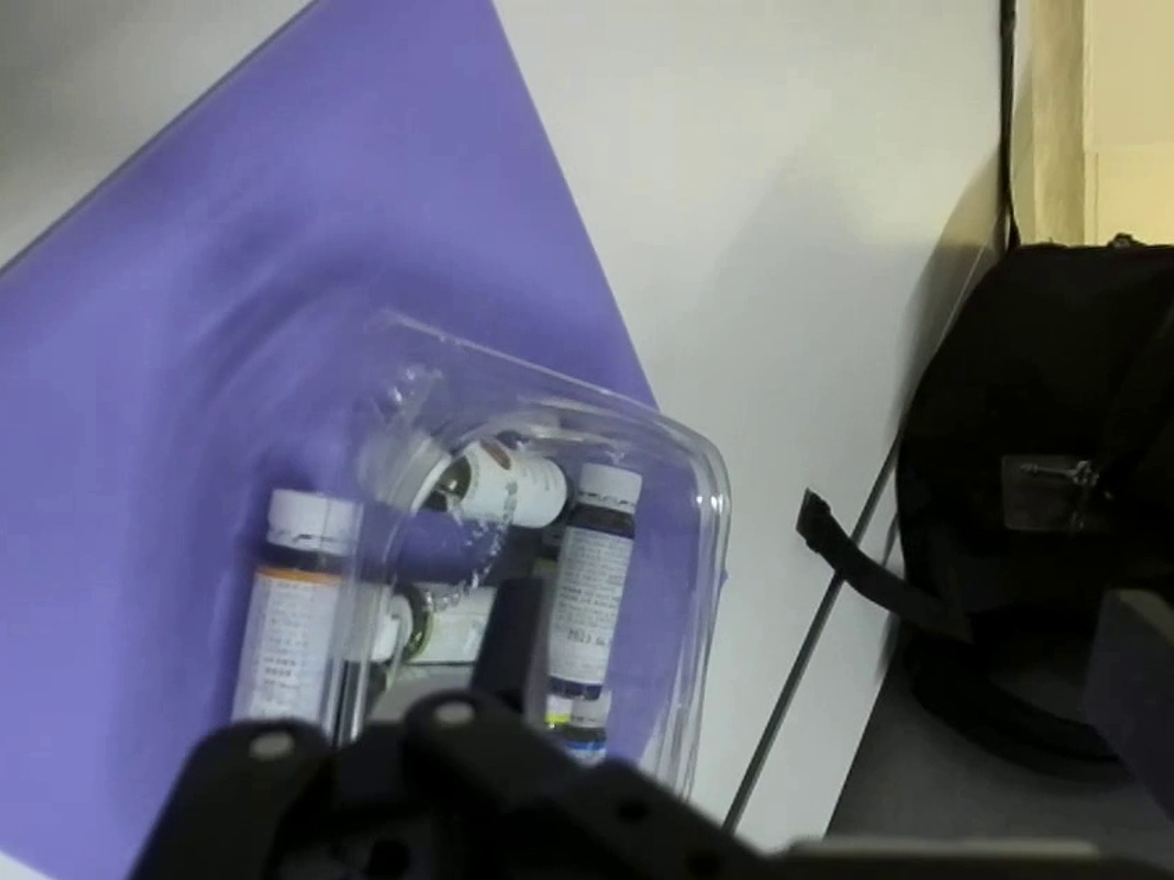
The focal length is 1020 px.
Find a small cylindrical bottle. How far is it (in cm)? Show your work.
Pixel: (312, 520)
Edge pixels: (249, 601), (334, 617)
Span in pixels = sqrt((334 - 249)^2 + (617 - 601)^2) = 86 px
Physical span ≈ 2.1 cm
Depth = focal length * physical span / span in pixels = 1020 * 2.1 / 86 = 24.9 cm
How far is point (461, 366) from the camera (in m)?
0.332
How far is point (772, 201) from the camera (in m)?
0.509
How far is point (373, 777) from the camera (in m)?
0.112
